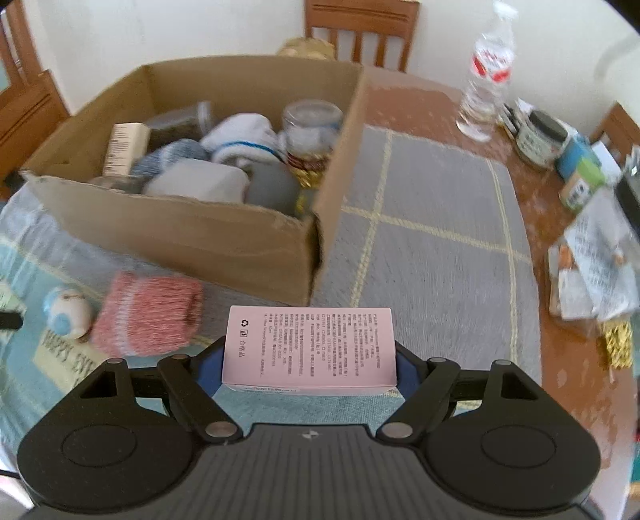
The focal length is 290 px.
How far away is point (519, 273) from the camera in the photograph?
0.779 feet

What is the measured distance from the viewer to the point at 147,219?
155 millimetres

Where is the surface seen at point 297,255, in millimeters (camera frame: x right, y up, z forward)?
(-6, 10, 154)

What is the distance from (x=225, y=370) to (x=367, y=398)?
11.4cm

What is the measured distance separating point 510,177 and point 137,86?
496 mm

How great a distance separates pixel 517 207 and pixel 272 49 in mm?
1064

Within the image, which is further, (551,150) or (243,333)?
(551,150)

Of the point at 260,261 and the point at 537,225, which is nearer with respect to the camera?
the point at 260,261

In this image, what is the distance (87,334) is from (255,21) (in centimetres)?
115.3

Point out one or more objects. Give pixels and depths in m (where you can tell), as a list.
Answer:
- pink printed box (310, 348): 0.113 m
- ball (68, 314): 0.172 m
- water bottle (486, 76)
- pink sock (148, 316): 0.177 m
- dark-lidded jar (540, 138): 0.297 m

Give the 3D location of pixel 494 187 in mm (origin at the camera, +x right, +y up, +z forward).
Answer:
(223, 104, 298)

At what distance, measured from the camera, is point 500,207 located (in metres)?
0.282

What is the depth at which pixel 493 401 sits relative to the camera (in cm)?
6.1

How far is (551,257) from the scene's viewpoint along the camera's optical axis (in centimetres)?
23.4

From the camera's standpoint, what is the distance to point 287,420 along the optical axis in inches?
7.06

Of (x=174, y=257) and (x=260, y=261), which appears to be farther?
(x=174, y=257)

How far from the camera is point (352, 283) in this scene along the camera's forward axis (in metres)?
0.232

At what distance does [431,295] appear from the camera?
0.226 meters
